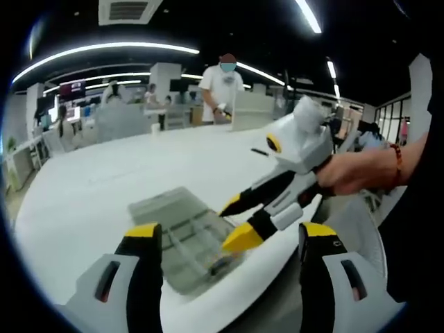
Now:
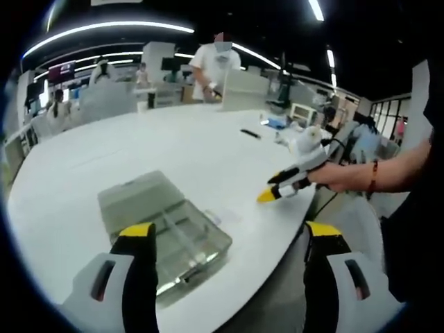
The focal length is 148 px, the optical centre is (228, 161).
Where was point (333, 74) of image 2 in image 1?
[335, 85]
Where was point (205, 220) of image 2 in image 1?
[226, 224]
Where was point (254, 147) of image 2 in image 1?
[265, 164]
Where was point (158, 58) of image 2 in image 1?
[166, 79]
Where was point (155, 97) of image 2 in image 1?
[165, 118]
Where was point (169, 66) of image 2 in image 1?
[177, 87]
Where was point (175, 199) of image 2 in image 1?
[199, 209]
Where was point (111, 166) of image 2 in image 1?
[135, 182]
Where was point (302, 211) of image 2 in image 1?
[308, 216]
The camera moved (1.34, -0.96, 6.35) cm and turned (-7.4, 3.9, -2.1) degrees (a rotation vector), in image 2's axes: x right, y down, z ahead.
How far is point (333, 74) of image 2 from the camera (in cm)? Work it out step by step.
Same point in image 1: (335, 85)
Lens distortion: too large to triangulate
Depth by eye ≈ 340.8 cm
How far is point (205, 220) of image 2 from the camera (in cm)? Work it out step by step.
Same point in image 1: (226, 224)
Lens distortion: small
With the camera's turn undone = (226, 224) rotated by (7.4, -3.9, 2.1) degrees = (214, 202)
Shift in y = 202 − 220 = -18 px
Pixels from centre = 202 − 161 = 41 px
Depth = (focal length × move down − pixels from centre × move ahead) / shift = (148 × (-0.96) − 41 × 6.35) / (-18) = (-142.08 − 260.35) / (-18) = -402.43 / (-18) = 22.4 cm
